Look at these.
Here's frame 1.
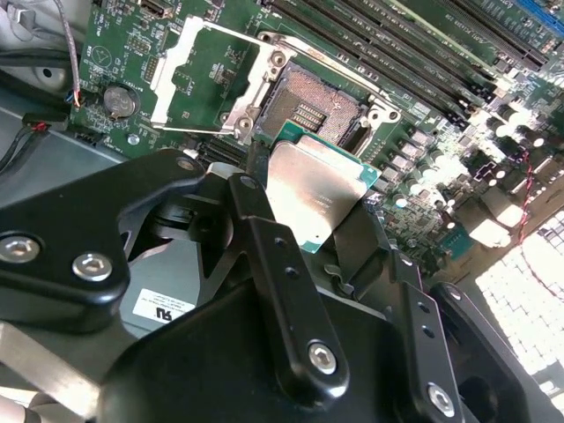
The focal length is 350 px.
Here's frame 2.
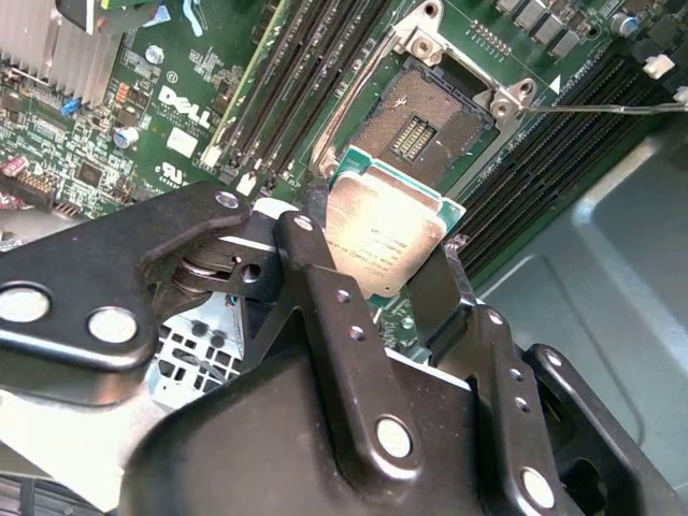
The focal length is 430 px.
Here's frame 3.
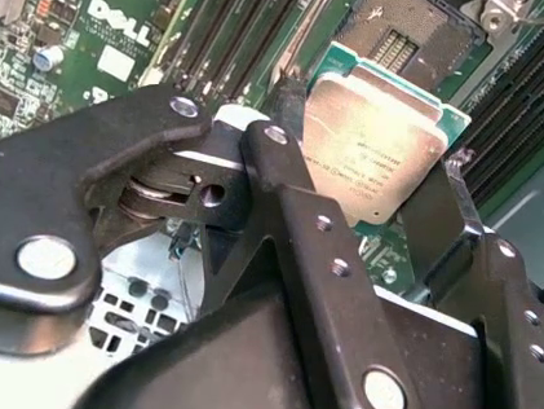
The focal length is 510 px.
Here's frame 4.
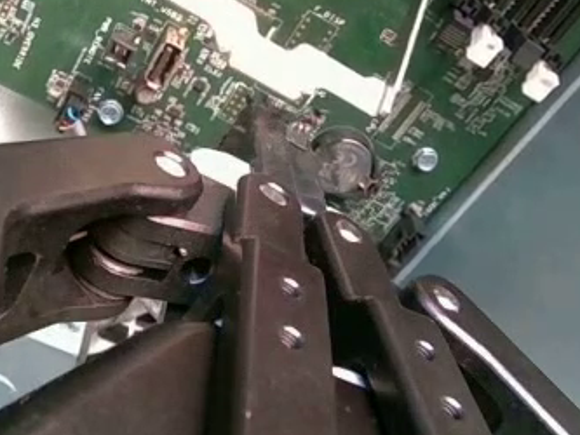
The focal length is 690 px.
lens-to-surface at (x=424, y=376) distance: 9 centimetres.
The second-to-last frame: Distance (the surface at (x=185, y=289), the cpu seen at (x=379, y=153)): 21 centimetres.
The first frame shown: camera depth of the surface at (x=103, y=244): 7 centimetres.
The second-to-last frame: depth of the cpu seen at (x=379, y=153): 14 centimetres.
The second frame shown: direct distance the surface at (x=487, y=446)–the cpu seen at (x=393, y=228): 8 centimetres.
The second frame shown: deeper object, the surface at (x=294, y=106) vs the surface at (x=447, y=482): The surface at (x=294, y=106).
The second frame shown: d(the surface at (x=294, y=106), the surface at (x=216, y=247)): 12 centimetres.
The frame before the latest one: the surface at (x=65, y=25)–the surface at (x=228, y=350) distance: 19 centimetres.
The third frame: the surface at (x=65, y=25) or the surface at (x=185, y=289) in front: The surface at (x=65, y=25).
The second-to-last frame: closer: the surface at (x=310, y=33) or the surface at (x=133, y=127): The surface at (x=133, y=127).
